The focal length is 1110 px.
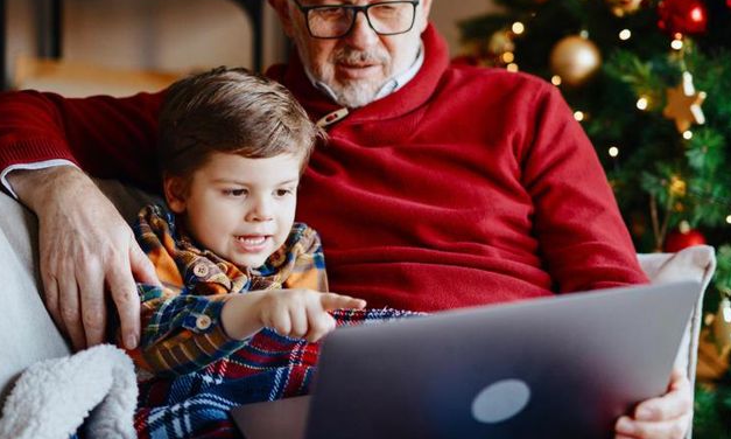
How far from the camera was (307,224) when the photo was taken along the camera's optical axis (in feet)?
5.48

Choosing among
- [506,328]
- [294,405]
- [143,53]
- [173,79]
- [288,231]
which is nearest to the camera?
[506,328]

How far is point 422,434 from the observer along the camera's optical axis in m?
1.04

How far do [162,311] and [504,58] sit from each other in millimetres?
1297

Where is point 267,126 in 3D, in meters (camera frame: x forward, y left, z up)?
(1.44, 0.13, 0.12)

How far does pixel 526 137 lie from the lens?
173cm

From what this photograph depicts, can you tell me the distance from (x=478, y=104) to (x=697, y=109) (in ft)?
1.59

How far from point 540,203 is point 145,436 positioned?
27.3 inches

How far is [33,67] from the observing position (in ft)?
11.3

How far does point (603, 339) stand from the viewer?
1.05m

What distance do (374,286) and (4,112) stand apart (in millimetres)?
591

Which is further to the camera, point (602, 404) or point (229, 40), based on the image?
point (229, 40)

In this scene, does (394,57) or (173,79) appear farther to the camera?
(173,79)

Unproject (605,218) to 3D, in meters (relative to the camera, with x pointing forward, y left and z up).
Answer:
(1.65, -0.36, 0.00)

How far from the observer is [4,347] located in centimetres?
129

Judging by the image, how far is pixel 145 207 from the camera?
1.59 m

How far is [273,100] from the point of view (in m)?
1.48

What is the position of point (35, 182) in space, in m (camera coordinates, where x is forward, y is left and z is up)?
(1.49, 0.43, 0.05)

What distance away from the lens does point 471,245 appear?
64.5 inches

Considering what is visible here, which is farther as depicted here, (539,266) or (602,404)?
(539,266)

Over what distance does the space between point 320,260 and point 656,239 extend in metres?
0.85

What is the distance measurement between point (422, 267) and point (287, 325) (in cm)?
46

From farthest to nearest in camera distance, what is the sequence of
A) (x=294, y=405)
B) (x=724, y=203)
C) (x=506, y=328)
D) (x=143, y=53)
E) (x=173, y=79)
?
(x=143, y=53), (x=173, y=79), (x=724, y=203), (x=294, y=405), (x=506, y=328)
